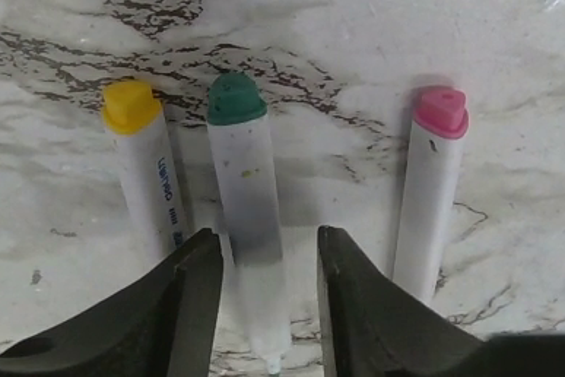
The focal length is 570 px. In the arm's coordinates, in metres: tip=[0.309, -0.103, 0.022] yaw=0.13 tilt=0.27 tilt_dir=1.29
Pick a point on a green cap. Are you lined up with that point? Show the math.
Green cap: at (237, 103)
Where the gripper would land: (268, 239)
Offset right in the image ≈ -0.006 m
Offset up in the image ≈ 0.042 m
Image right, in the arm's axes = (cos(yaw), sin(yaw)) = (cos(0.13), sin(0.13)) = (0.992, 0.130)
Image up, in the arm's axes = (-sin(yaw), cos(yaw)) = (-0.130, 0.992)
Move = offset right × image right + offset up × image up = -0.006 × (0.992, 0.130) + 0.042 × (-0.130, 0.992) = (-0.011, 0.041) m
Goal = tip + move = (0.309, -0.103) + (-0.011, 0.041) = (0.298, -0.062) m
Distance to move = √((-0.011)² + 0.041²) = 0.042 m
Lined up (within 0.02 m)? 0.042 ≥ 0.02, so no
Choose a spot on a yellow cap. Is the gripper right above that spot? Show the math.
Yellow cap: at (130, 108)
Where the gripper would land: (268, 239)
Offset right in the image ≈ -0.028 m
Offset up in the image ≈ 0.043 m
Image right, in the arm's axes = (cos(yaw), sin(yaw)) = (cos(0.13), sin(0.13)) = (0.992, 0.130)
Image up, in the arm's axes = (-sin(yaw), cos(yaw)) = (-0.130, 0.992)
Move = offset right × image right + offset up × image up = -0.028 × (0.992, 0.130) + 0.043 × (-0.130, 0.992) = (-0.033, 0.039) m
Goal = tip + move = (0.309, -0.103) + (-0.033, 0.039) = (0.276, -0.064) m
Distance to move = √((-0.033)² + 0.039²) = 0.051 m
Lined up (within 0.02 m)? 0.051 ≥ 0.02, so no
